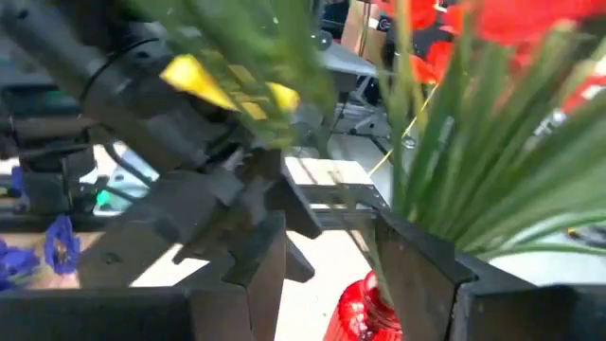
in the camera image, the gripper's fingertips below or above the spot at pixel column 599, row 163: below
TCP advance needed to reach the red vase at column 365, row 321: 24 millimeters
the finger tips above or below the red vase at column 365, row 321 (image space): above
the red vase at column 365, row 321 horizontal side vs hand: right
